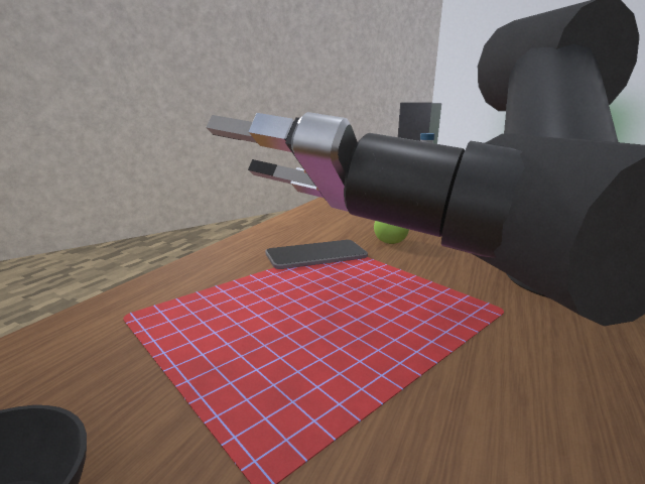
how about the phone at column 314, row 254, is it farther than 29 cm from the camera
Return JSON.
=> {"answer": true}
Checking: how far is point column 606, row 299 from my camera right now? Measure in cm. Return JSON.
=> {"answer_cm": 22.1}
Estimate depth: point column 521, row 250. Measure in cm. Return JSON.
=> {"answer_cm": 23.6}
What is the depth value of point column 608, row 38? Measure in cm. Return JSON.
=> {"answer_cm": 37.2}
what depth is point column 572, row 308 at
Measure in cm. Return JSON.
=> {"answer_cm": 22.0}
